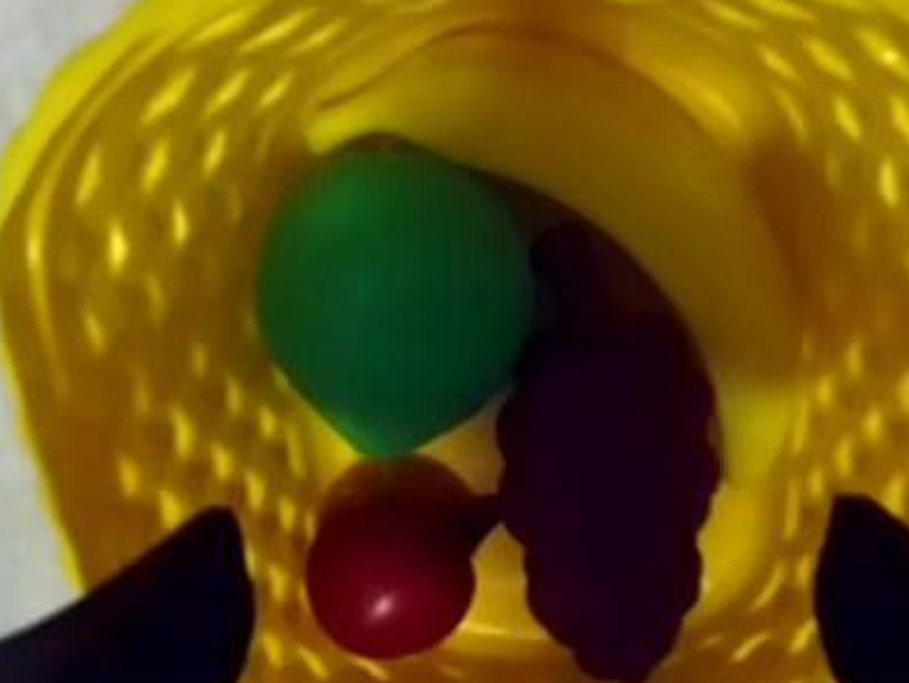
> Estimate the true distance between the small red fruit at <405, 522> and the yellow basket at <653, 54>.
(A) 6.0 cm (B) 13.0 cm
(B)
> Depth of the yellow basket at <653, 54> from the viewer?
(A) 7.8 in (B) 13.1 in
(A)
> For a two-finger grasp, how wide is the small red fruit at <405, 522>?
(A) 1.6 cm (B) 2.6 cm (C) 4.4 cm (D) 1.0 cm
(C)
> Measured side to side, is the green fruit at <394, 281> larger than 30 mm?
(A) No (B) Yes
(B)
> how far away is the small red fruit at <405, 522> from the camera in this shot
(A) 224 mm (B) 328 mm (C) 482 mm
(A)
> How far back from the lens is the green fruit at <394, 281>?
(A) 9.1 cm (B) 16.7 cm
(B)
